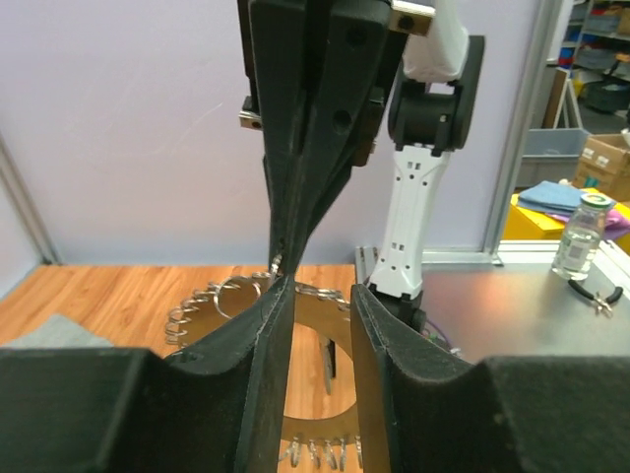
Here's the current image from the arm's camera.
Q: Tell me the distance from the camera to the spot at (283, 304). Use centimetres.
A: 11.6 cm.
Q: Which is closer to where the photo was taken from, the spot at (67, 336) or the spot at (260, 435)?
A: The spot at (260, 435).
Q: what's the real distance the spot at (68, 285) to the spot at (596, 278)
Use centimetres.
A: 108.4 cm.
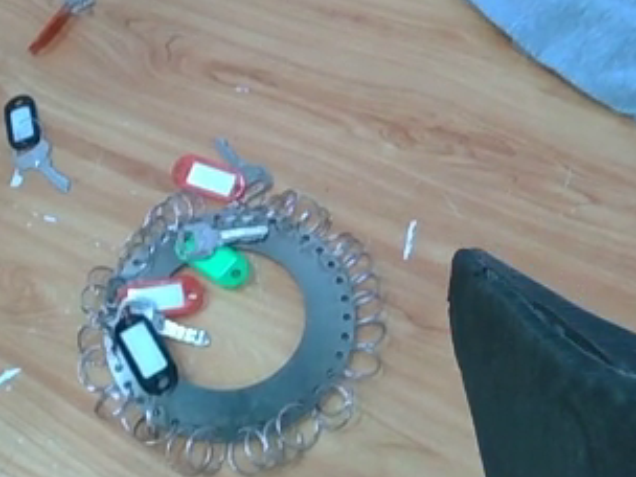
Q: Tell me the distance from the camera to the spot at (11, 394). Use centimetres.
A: 44.4 cm.
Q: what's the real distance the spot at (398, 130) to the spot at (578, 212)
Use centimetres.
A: 11.7 cm.
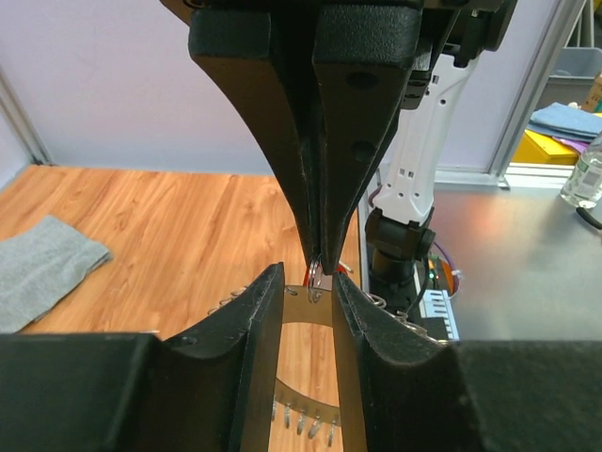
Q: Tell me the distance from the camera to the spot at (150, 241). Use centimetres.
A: 63.1 cm.
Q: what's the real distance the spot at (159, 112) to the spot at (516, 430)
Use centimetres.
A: 83.4 cm.
